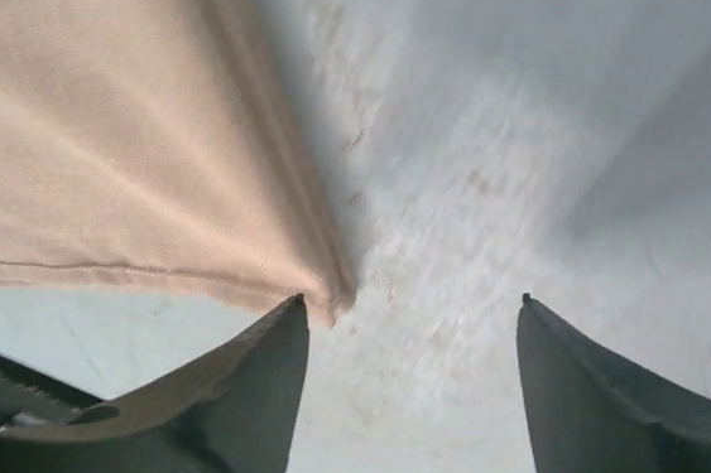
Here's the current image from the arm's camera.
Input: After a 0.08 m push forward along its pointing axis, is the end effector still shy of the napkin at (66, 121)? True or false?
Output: False
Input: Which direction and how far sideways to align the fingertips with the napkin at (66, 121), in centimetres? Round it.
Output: Left 11 cm
